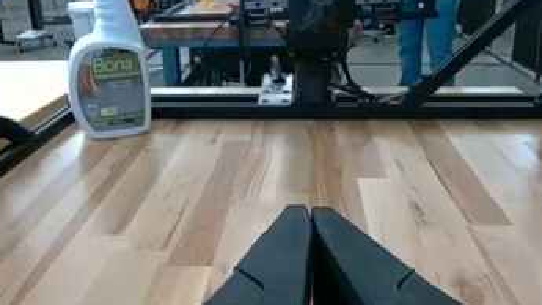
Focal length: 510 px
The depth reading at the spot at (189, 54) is 1.88 m.
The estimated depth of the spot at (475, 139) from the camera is 0.66 m.
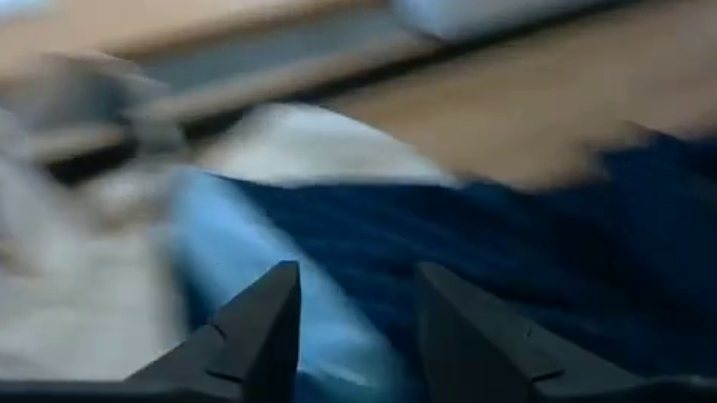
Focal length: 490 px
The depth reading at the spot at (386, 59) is 0.42 m.
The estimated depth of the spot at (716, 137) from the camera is 0.43 m.
